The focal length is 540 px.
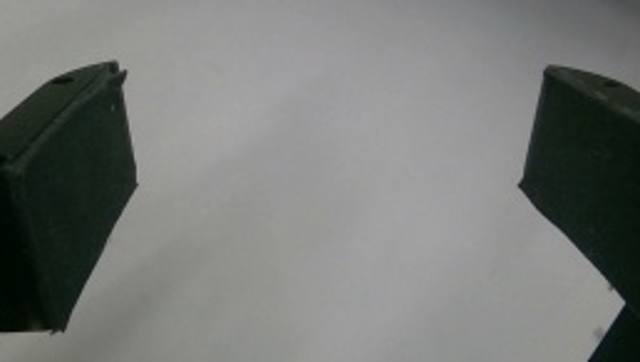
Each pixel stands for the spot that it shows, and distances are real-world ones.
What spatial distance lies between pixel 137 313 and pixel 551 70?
0.108 meters

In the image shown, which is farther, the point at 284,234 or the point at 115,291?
the point at 284,234

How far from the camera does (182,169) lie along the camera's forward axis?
0.154 m

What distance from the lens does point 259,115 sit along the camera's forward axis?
17.1cm

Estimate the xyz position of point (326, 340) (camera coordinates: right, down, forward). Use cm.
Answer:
(0.1, 4.3, 15.0)

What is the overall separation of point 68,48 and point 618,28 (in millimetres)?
264

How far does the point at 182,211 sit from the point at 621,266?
106 millimetres

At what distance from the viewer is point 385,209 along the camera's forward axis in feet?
0.574

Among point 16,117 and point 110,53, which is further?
point 110,53

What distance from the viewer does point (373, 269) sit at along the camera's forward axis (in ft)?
0.538

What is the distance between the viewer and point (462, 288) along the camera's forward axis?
0.569ft

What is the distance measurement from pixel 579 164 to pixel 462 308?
0.090 m

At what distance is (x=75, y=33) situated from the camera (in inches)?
6.24

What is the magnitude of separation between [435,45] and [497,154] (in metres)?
0.051

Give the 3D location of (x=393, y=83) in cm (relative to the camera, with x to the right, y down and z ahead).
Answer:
(2.7, -3.7, 19.9)

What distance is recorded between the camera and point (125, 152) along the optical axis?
0.322 ft

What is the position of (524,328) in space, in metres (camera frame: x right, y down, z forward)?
(0.065, 0.047, 0.176)

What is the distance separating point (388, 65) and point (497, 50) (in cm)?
5.9

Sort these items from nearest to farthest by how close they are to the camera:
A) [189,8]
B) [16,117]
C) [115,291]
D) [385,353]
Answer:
[16,117] → [115,291] → [385,353] → [189,8]

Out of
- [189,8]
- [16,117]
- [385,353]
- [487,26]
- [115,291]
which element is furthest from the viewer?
[487,26]

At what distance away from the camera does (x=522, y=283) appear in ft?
0.601

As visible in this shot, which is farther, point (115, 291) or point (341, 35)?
point (341, 35)

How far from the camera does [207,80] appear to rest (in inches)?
6.66
